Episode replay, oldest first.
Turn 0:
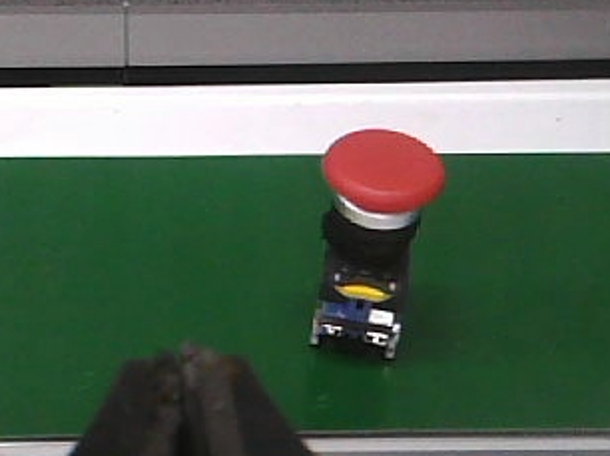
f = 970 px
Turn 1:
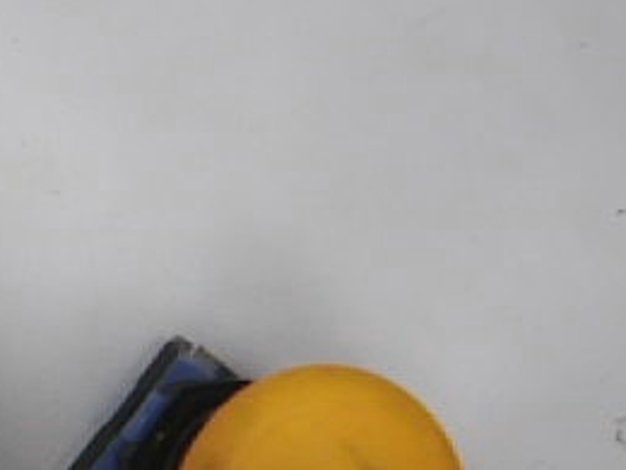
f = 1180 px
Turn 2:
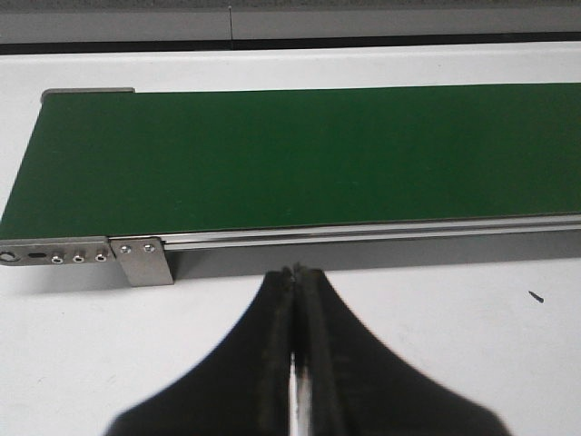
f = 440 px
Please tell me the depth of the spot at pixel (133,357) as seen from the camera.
about 32.6 cm

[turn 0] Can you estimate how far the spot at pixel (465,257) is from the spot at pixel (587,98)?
about 26.8 cm

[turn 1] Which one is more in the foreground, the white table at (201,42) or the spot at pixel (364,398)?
the spot at pixel (364,398)

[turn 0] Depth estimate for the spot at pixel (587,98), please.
about 62.4 cm

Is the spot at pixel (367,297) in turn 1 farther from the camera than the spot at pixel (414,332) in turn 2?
no

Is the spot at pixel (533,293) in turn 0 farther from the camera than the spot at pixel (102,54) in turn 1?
yes

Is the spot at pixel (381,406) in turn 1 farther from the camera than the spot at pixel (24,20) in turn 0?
no

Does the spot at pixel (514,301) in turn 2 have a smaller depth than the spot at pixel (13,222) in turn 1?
no

